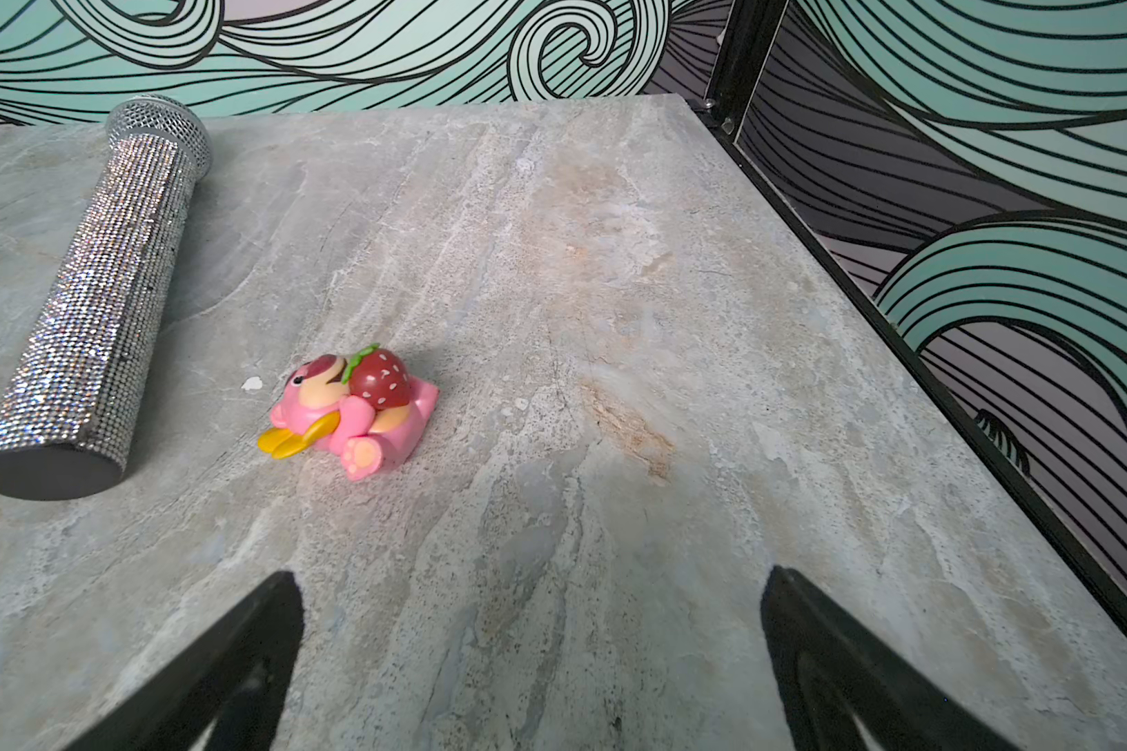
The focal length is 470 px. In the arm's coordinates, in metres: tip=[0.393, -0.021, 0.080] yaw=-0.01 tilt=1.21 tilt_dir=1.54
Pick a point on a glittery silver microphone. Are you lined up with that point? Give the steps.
Glittery silver microphone: at (52, 450)
Where the gripper would land, going straight down: (503, 670)
Offset right in the image ≈ -0.160 m
Offset up in the image ≈ 0.052 m
Image right, in the arm's axes = (cos(yaw), sin(yaw)) = (cos(-0.01), sin(-0.01)) = (1.000, -0.010)
Image up, in the arm's axes = (-sin(yaw), cos(yaw)) = (0.010, 1.000)
Move = offset right × image right + offset up × image up = -0.160 × (1.000, -0.010) + 0.052 × (0.010, 1.000) = (-0.159, 0.054) m
Target = tip + move = (0.393, -0.021) + (-0.159, 0.054) = (0.234, 0.033) m
Distance to move = √((-0.159)² + 0.054²) = 0.168 m
Lined up (within 0.02 m)? 0.168 ≥ 0.02, so no
